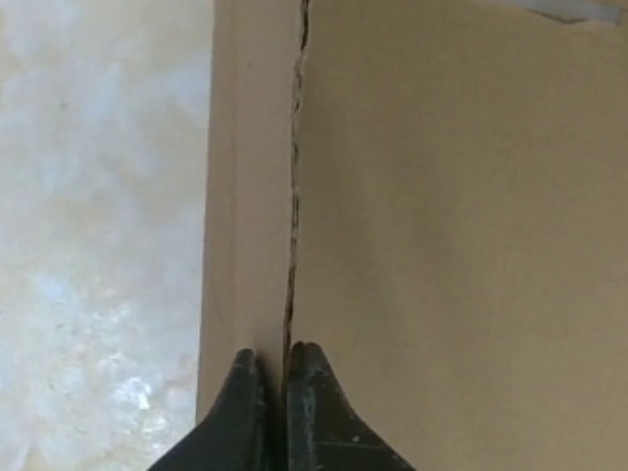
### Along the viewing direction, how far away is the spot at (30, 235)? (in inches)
Somewhere near 12in.

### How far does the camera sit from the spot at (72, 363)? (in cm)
The spot at (72, 363) sits about 30cm away.

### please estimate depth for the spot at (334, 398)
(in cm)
I'd say 11cm.

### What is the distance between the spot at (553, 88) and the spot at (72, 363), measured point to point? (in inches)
7in or so.

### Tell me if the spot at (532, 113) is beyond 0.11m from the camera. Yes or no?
Yes.

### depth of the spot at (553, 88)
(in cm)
25cm from the camera.

